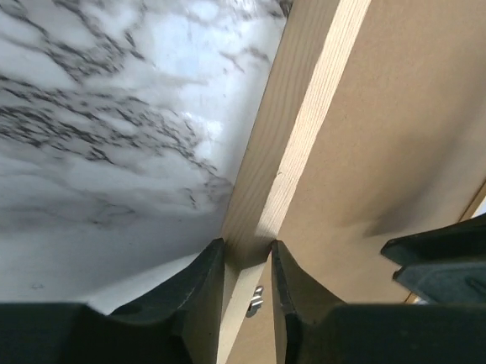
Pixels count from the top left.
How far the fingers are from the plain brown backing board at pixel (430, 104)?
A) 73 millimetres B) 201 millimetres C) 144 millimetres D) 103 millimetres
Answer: C
